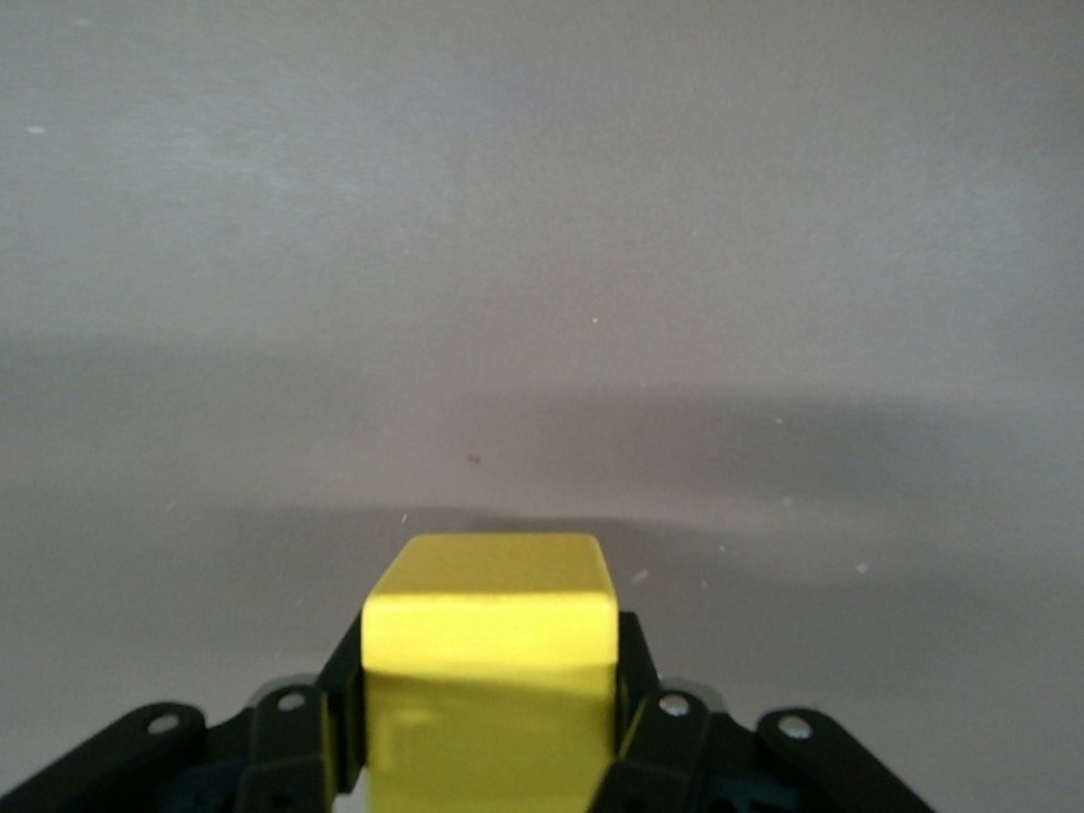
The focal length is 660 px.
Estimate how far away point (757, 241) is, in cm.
20.0
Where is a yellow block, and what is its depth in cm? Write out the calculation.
Location: (486, 627)
Edges: (366, 673), (613, 673)
Size in pixels = 613 - 366 = 247 px
True size ≈ 4.9 cm
Depth = focal length * true size / size in pixels = 660 * 4.9 / 247 = 13.1 cm
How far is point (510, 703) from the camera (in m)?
0.129
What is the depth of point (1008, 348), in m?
0.205
